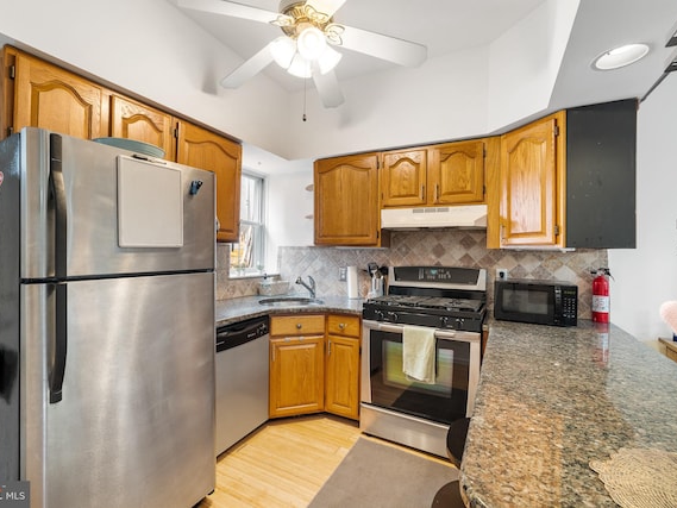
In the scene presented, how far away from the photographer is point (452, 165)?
2424 millimetres

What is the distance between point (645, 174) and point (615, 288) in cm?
74

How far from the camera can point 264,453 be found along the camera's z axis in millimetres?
2125

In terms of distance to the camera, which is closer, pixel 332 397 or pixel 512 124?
pixel 512 124

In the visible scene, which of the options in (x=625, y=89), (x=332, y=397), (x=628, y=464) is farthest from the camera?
(x=332, y=397)

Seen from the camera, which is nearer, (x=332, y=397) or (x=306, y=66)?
(x=306, y=66)

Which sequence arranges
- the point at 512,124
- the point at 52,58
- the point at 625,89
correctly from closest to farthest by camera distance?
the point at 52,58 → the point at 625,89 → the point at 512,124

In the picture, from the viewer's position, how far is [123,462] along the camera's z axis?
49.9 inches

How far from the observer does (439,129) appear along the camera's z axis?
2.43 metres

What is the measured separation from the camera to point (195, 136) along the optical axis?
2.11 metres

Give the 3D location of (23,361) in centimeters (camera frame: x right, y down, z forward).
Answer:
(-104, 35, 103)

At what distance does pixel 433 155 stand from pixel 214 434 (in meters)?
2.33

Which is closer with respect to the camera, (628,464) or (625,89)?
(628,464)

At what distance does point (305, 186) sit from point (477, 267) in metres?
1.78

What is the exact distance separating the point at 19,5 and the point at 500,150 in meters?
2.65

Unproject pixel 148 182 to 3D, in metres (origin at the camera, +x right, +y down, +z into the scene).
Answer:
(-0.80, -0.30, 1.33)

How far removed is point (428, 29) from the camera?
7.05 ft

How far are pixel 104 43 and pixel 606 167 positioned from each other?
272 centimetres

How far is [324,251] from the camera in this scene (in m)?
3.21

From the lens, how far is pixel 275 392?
2.44 m

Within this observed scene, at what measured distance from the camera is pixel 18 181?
1042 millimetres

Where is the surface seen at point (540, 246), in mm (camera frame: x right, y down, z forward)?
(1246, -44, 2046)

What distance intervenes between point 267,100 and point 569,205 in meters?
2.35
